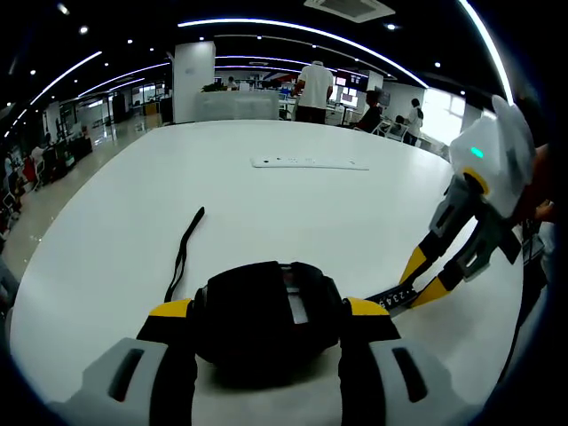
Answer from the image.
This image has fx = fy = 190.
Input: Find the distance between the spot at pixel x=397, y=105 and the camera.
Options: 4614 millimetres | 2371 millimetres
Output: 4614 millimetres
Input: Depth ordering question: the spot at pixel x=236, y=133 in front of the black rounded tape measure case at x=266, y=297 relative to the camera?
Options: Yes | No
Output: No
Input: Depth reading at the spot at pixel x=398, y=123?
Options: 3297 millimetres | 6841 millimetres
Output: 3297 millimetres
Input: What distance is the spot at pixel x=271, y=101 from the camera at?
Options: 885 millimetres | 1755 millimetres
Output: 885 millimetres
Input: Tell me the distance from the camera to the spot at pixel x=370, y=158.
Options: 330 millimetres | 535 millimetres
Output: 535 millimetres
